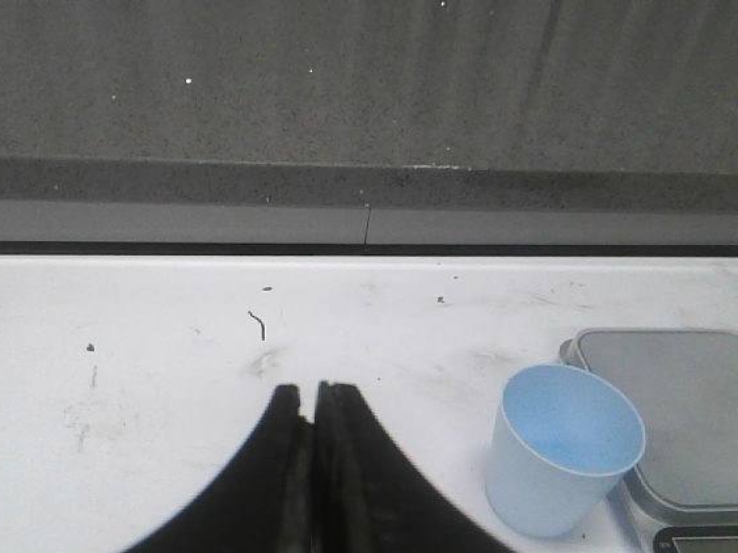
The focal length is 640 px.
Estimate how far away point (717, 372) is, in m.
0.445
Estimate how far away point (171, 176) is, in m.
0.512
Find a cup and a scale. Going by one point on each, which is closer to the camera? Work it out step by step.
Cup: at (568, 431), depth ≈ 40.0 cm
Scale: at (678, 374), depth ≈ 44.1 cm
Depths: 40.0 < 44.1
Answer: cup
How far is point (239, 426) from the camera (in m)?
0.430
